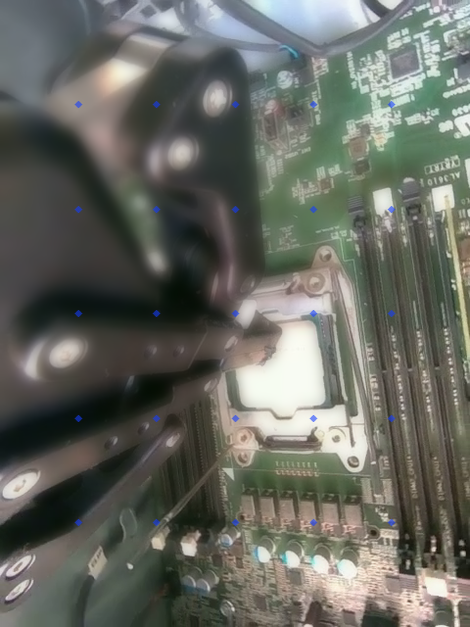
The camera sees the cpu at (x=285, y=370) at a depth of 18 centimetres.
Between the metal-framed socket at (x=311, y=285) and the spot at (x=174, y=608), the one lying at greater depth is the spot at (x=174, y=608).
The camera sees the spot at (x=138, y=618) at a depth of 21 centimetres.
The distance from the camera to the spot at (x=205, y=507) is 21 centimetres.
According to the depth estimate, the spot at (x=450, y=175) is 16 centimetres from the camera.
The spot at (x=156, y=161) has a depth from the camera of 7 centimetres.
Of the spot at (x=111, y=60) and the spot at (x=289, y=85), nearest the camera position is the spot at (x=111, y=60).
